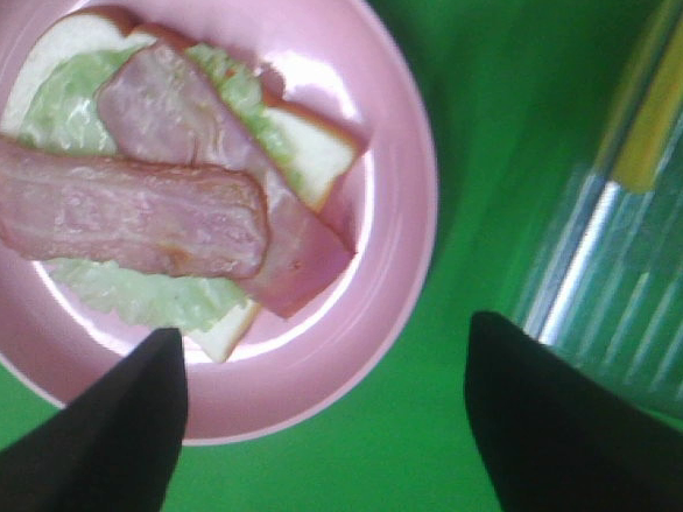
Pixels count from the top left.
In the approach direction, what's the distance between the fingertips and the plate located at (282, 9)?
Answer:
5.4 inches.
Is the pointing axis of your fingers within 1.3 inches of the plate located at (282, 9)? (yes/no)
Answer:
No.
